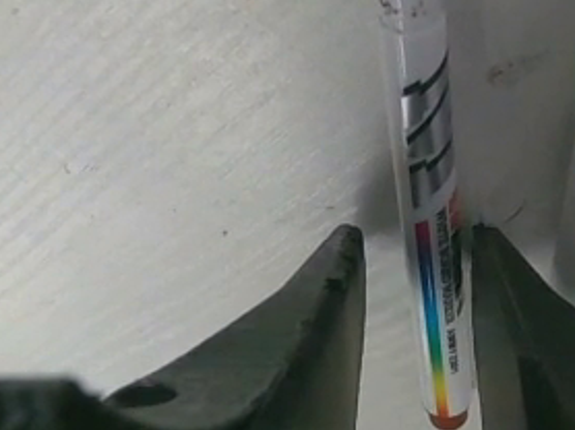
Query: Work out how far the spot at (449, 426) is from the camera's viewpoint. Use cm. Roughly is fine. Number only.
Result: 18
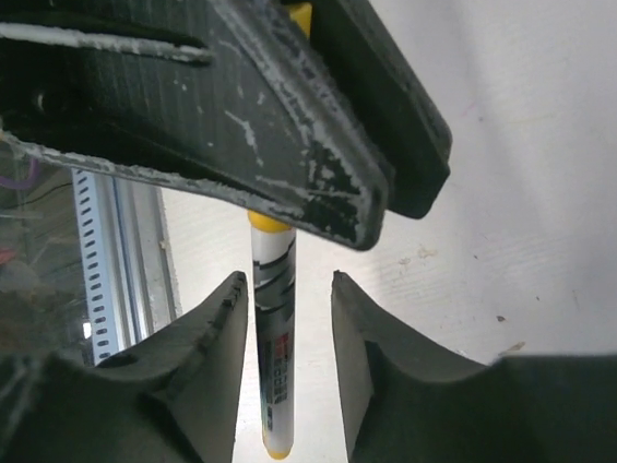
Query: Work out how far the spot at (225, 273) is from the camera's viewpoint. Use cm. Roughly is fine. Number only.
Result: 32
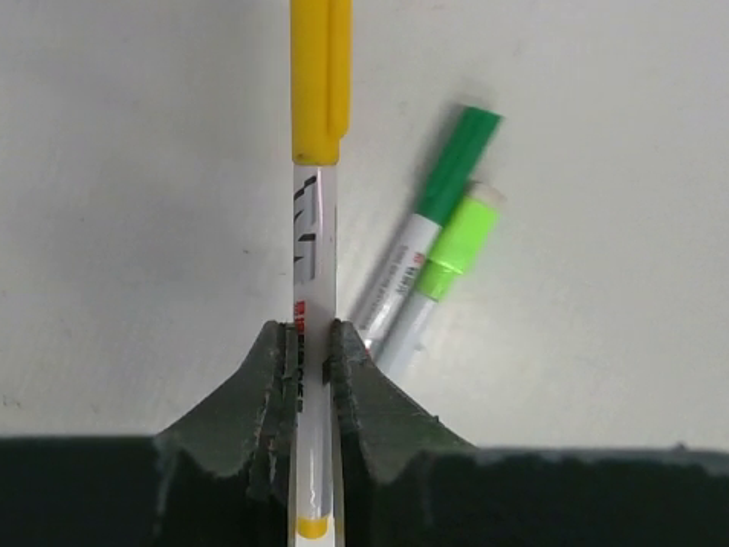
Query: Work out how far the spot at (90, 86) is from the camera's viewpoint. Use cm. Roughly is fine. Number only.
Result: 18
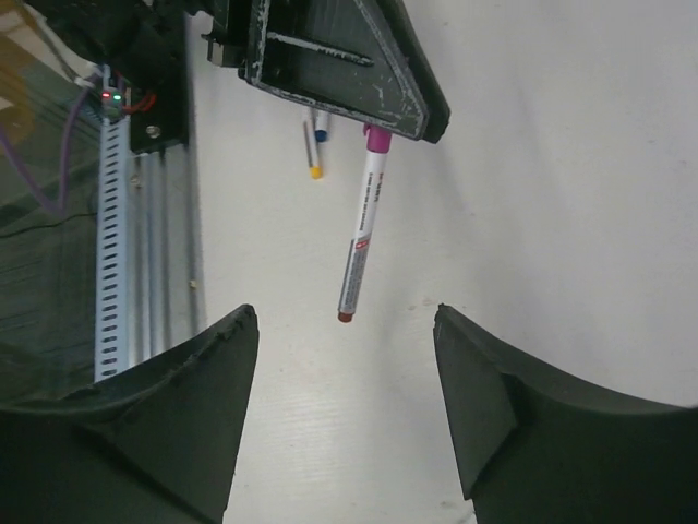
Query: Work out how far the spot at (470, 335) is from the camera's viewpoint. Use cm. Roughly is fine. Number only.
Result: 11
